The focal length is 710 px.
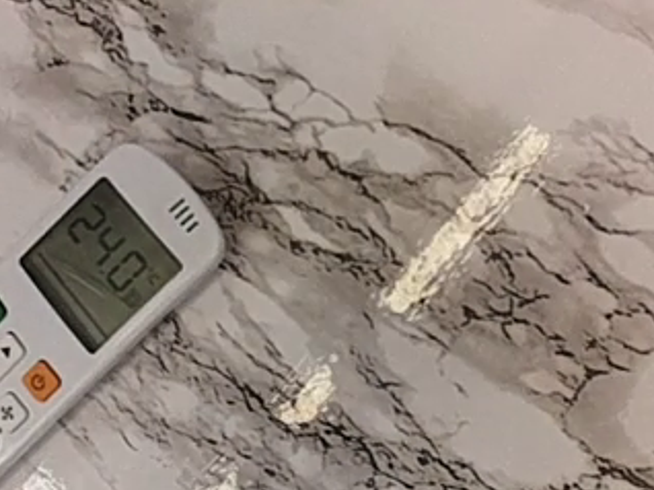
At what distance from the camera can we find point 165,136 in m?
0.216

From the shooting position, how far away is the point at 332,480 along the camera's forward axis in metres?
0.200

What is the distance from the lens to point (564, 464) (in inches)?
7.74

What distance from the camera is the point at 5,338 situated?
188 millimetres

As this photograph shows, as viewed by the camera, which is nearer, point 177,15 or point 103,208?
point 103,208

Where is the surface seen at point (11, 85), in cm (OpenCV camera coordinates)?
(-10.8, -5.4, 22.2)

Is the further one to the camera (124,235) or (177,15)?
(177,15)

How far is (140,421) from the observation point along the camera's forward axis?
0.674 ft

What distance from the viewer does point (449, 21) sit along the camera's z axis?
216 millimetres

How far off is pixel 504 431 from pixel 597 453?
30mm

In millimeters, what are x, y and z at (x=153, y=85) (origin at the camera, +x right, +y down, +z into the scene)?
(-56, -51, 219)

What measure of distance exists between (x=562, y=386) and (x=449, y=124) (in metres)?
0.085

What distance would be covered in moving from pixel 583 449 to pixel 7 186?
0.200m

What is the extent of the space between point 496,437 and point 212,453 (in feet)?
0.275

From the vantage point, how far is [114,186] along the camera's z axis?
19.4 cm

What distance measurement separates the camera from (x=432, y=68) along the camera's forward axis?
0.702ft

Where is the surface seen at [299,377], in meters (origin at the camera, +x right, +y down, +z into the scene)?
(-0.008, 0.039, 0.204)

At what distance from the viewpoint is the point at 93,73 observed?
220 millimetres

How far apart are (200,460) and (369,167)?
101 mm

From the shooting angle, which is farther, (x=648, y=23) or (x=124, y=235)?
(x=648, y=23)

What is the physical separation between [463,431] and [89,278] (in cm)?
11.6
